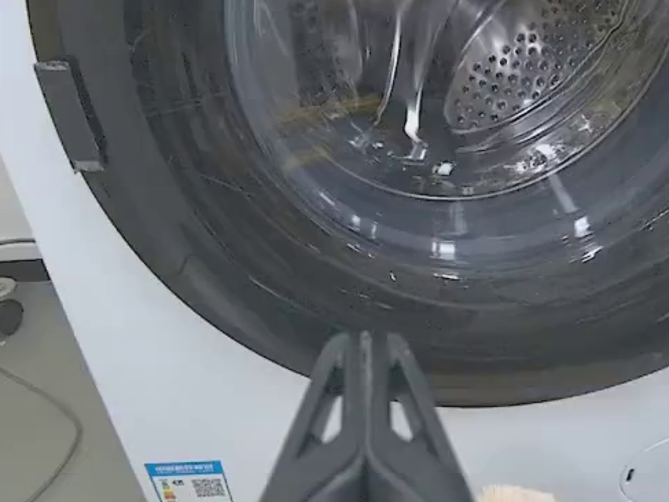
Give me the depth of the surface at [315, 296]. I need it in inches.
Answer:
17.8 inches
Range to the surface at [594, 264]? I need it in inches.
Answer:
17.2 inches
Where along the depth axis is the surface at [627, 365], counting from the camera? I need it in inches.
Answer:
17.6 inches
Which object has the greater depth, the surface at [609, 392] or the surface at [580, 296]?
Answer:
the surface at [609, 392]
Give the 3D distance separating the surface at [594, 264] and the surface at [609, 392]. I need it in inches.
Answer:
5.7 inches
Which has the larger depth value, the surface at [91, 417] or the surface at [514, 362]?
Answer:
the surface at [91, 417]
